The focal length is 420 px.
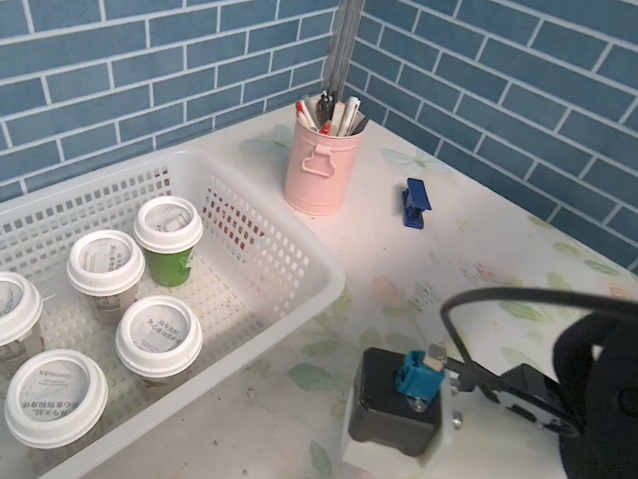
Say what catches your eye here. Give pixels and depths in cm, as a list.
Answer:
- white basket [239, 351]: 31.8 cm
- blue clip [414, 202]: 64.9 cm

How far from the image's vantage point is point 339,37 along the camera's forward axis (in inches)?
35.51

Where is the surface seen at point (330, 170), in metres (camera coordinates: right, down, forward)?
(0.010, -0.084, 0.588)

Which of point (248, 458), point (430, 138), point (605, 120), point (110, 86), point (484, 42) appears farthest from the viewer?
point (430, 138)

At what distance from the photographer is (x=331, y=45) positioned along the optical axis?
91.3 centimetres

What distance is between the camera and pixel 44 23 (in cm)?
47.2

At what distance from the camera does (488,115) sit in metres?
0.800

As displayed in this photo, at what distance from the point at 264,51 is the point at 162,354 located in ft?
2.003

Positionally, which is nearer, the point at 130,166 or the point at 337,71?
the point at 130,166

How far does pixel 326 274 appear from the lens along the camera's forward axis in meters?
0.391

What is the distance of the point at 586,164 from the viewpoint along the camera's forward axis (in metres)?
0.731

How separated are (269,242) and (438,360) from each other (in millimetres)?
267

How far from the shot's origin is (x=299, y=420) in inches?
15.51

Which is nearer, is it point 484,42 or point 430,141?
point 484,42

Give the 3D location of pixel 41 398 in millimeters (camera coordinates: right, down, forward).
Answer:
(-209, 112, 277)

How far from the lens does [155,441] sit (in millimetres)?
345

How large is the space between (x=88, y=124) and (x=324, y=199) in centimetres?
35.7
